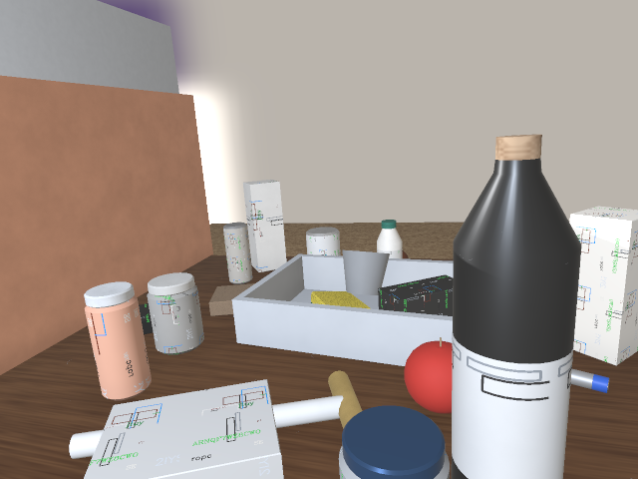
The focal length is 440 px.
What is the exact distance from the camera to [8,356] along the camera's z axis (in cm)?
66.8

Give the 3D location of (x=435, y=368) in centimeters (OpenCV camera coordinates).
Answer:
(12.6, 14.1, 48.0)

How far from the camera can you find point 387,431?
329 mm

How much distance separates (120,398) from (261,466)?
31.9cm

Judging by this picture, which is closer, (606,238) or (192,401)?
(192,401)

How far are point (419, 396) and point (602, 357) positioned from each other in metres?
0.287

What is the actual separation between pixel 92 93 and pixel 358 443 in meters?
0.805

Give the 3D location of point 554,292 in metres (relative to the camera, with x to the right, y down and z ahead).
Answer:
(0.160, 0.036, 0.300)

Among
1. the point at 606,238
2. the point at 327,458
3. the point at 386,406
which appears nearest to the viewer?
the point at 386,406

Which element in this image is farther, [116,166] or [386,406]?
[116,166]

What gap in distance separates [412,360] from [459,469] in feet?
0.469

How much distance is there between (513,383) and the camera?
0.318 m

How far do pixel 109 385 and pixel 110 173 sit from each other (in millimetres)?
470

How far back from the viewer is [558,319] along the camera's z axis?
0.307 metres

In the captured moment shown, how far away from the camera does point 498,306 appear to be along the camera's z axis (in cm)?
31.0

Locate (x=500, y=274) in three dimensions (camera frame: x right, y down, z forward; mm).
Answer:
(125, 24, 304)

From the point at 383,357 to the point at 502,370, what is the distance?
0.312 meters

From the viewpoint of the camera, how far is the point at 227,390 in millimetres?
417

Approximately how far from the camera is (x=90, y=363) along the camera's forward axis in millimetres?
673

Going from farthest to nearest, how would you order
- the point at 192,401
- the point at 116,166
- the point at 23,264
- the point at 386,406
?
1. the point at 116,166
2. the point at 23,264
3. the point at 192,401
4. the point at 386,406

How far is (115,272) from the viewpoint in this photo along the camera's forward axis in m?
0.886

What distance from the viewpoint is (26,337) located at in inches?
27.43
